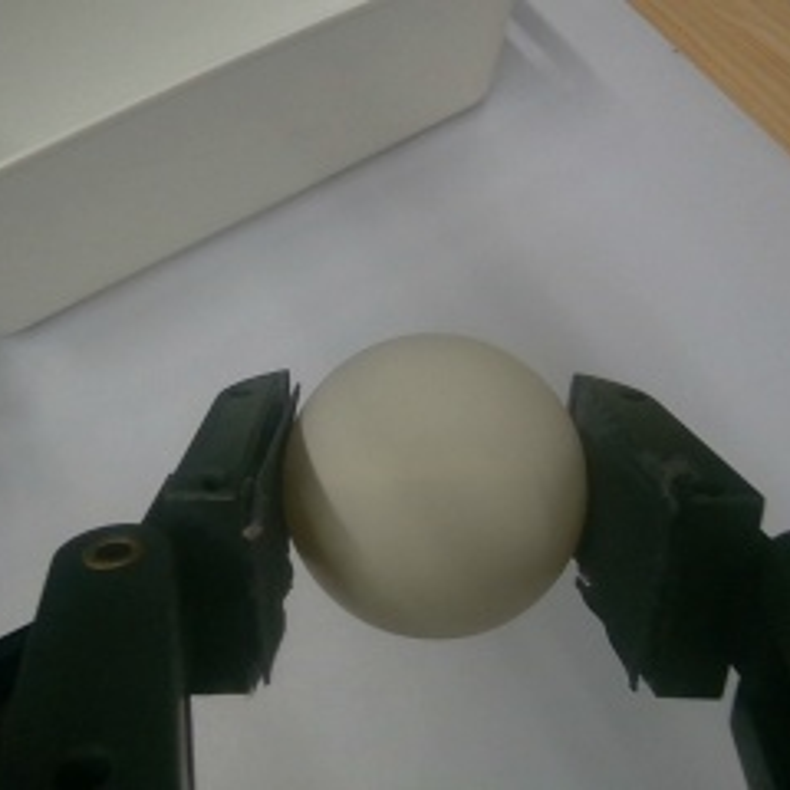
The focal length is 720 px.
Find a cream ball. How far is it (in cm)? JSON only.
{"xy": [436, 485], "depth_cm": 8.4}
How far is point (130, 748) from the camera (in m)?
0.049
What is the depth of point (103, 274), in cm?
30.1
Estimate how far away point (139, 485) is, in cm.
28.6
